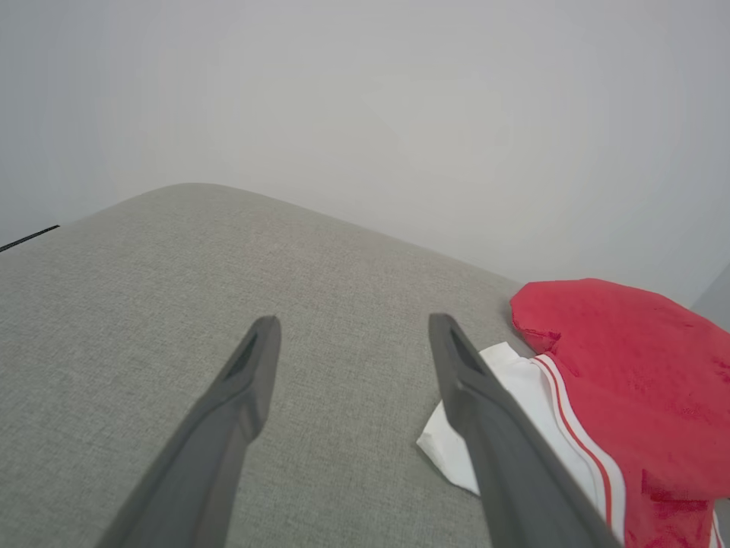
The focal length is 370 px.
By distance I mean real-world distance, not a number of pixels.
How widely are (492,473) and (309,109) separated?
2.102 ft

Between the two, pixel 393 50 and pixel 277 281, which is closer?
pixel 277 281

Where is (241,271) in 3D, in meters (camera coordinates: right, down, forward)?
(-0.113, -0.003, 0.338)

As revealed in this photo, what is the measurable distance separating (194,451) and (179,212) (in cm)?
40.6

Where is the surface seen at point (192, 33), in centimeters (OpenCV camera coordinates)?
(-27.7, -38.5, 56.7)

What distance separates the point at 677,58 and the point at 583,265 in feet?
1.150

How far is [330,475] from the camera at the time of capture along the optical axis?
209 mm

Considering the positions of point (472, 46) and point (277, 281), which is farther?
point (472, 46)

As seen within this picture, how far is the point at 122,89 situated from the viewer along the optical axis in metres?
0.628

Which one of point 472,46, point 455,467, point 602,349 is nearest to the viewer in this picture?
point 455,467

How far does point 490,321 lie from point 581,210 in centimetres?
41.8

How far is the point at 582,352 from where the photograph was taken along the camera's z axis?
32.4cm

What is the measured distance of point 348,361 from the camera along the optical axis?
271 mm

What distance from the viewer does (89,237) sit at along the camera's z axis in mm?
337

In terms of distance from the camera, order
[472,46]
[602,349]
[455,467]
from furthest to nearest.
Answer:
[472,46], [602,349], [455,467]

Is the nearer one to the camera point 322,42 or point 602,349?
point 602,349

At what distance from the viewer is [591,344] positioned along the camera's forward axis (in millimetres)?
329

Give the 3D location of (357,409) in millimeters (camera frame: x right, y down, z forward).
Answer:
(-5, 88, 242)

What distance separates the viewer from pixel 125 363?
23.3 cm

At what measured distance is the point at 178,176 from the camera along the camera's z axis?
70.2 centimetres

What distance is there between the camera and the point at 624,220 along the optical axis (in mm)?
638

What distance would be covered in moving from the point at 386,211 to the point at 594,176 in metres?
0.353

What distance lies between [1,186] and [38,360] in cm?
76.3
